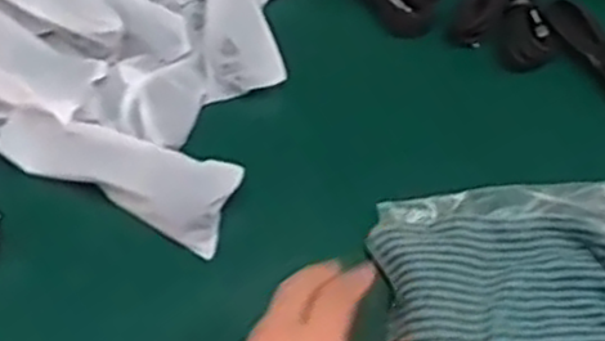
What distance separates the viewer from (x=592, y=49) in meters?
0.62

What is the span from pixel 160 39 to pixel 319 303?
0.25m

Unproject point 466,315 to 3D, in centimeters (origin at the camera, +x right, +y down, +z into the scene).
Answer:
(9.5, 8.3, 52.4)

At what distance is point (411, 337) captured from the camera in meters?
0.51

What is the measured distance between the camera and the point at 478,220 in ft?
1.81

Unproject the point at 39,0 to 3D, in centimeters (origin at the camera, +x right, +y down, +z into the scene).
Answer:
(-17.4, -11.3, 58.8)

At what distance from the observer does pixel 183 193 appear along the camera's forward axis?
55.3cm

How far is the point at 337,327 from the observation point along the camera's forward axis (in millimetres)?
434

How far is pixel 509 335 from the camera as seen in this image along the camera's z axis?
0.52m

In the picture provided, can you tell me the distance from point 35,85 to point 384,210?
0.778 feet

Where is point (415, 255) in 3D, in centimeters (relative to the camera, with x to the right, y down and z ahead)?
(6.8, 5.0, 53.9)

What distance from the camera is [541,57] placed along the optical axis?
0.63m

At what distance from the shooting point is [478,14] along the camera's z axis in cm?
63.3

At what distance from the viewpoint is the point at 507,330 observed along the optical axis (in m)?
0.52

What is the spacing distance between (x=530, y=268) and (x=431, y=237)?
0.06 meters

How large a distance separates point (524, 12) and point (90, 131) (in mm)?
317
